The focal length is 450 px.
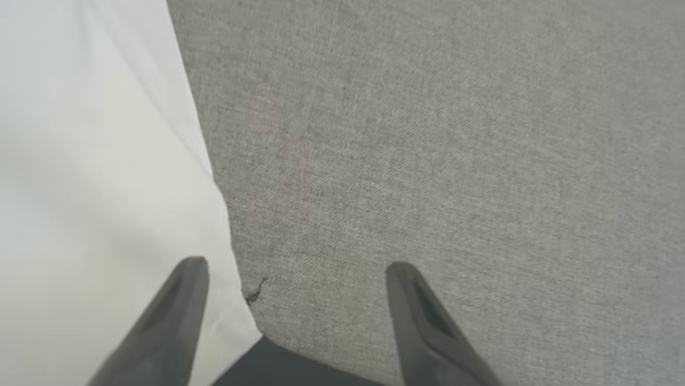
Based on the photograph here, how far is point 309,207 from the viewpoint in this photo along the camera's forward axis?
0.16 meters

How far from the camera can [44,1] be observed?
12.9cm

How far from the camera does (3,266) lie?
11.4 centimetres

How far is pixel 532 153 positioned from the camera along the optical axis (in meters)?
0.20

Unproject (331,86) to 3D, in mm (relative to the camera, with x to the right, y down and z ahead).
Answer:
(-4, -38, 169)

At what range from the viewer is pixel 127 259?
128mm

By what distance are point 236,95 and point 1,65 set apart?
0.233ft

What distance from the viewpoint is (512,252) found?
185 mm

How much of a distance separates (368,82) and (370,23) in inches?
0.99

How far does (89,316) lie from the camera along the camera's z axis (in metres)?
0.12

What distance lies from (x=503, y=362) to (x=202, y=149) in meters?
0.14

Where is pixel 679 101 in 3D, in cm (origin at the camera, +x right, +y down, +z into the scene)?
(16.5, -4.4, 24.5)

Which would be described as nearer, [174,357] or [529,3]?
[174,357]

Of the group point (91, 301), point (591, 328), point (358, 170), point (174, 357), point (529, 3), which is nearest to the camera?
point (174, 357)

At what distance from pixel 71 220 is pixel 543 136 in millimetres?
184

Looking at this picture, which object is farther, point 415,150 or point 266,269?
point 415,150

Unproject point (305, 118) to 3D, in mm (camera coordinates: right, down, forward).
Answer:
(-13, -26, 162)

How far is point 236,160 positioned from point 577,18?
177 mm

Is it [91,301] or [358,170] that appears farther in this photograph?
[358,170]

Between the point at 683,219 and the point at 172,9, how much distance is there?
242 millimetres

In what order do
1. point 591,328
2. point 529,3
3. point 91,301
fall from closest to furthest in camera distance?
point 91,301, point 591,328, point 529,3

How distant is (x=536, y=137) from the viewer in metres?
0.20

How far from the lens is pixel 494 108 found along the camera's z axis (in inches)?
7.74
